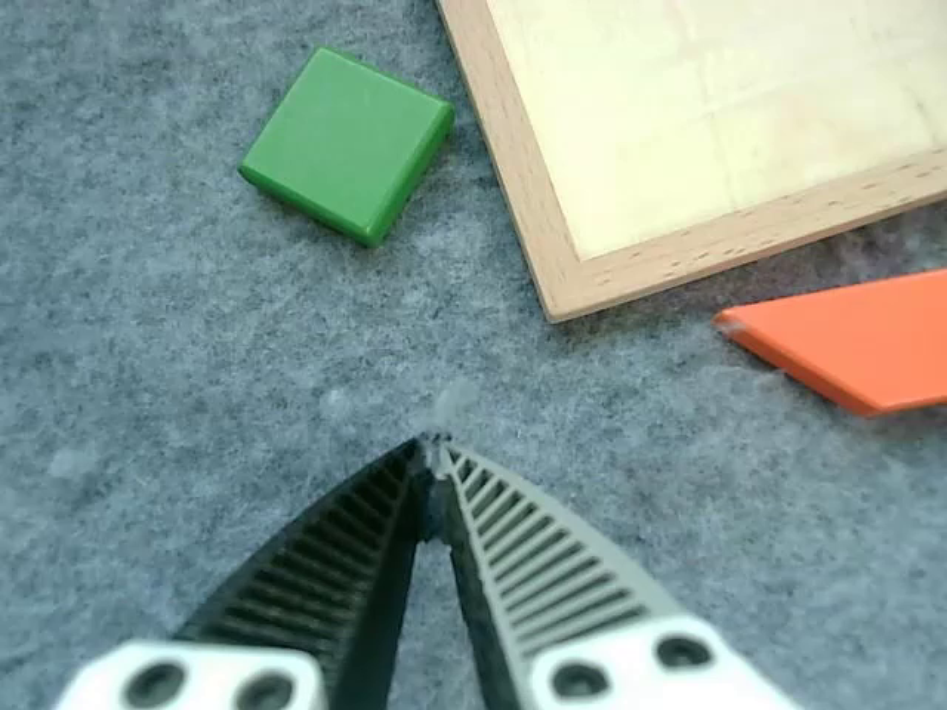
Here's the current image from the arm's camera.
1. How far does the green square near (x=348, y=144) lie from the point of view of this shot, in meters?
0.144 m
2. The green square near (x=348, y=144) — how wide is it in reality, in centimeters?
3.6 cm
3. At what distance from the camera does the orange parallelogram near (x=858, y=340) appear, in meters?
0.128 m
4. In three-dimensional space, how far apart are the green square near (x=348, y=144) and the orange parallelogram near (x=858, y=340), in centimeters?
11.0 cm
